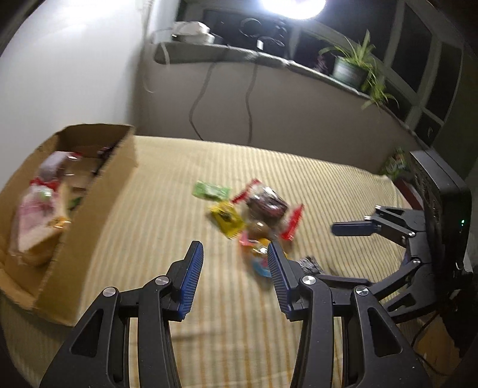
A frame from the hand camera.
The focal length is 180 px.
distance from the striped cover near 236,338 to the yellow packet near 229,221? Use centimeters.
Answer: The Euclidean distance from the striped cover near 236,338 to the yellow packet near 229,221 measures 12.7 cm.
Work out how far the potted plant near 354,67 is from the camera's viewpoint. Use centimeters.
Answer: The range from the camera to the potted plant near 354,67 is 46.2 cm.
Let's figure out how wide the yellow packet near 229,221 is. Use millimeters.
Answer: The width of the yellow packet near 229,221 is 26 mm.
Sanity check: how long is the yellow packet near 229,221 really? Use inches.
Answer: From one end to the other, the yellow packet near 229,221 is roughly 1.7 in.
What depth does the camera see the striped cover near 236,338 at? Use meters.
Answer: Seen from the camera, the striped cover near 236,338 lies at a depth of 0.123 m.
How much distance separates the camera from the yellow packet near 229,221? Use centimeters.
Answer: The distance from the camera to the yellow packet near 229,221 is 20.8 cm.
